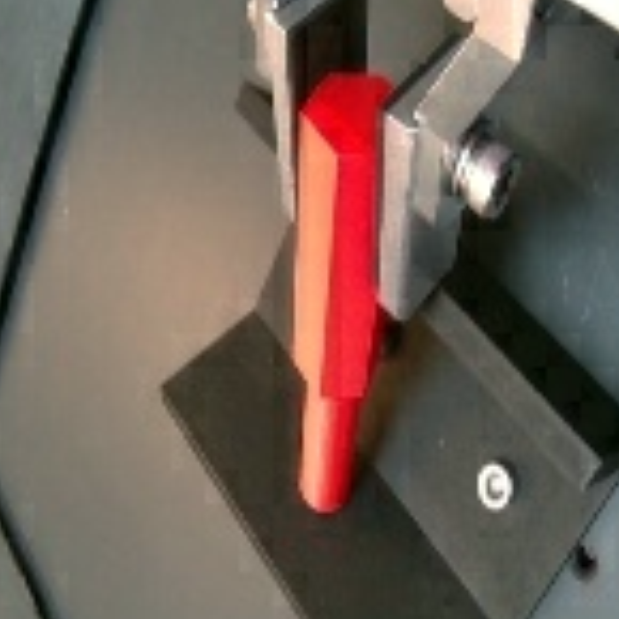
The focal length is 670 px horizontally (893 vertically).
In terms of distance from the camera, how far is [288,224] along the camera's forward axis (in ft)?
0.792

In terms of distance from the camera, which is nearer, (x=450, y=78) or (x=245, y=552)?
(x=450, y=78)

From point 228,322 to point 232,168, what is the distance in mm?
44

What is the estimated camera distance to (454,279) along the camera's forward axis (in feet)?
0.537

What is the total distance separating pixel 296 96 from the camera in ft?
0.444

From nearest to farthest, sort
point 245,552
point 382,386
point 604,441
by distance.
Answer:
point 604,441 < point 382,386 < point 245,552

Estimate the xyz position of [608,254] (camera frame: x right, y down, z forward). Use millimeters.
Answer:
(79, -11, 174)

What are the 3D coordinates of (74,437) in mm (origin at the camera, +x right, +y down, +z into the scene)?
(-112, 46, 320)

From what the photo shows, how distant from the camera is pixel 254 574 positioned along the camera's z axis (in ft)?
0.814

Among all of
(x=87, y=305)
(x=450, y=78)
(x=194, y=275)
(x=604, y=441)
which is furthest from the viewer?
(x=87, y=305)

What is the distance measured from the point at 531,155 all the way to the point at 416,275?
74mm

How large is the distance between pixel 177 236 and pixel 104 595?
131 millimetres

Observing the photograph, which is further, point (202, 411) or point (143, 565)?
point (143, 565)

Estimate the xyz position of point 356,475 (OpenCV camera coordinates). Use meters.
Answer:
(0.015, 0.039, 0.207)

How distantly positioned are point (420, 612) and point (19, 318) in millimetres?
255

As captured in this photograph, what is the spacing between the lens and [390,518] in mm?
200

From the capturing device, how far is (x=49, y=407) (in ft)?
1.095

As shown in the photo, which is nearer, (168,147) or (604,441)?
(604,441)

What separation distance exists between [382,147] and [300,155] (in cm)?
2.4

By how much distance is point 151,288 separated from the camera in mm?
287

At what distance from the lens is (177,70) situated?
280mm

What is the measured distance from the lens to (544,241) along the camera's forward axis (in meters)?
0.185
